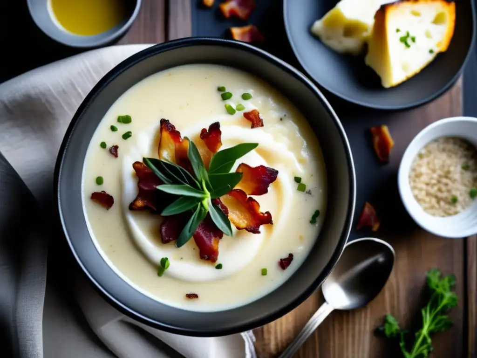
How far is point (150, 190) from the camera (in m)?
0.436
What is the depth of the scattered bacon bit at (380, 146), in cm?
53.1
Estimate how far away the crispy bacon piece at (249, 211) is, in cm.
43.9
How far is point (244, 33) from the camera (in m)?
0.533
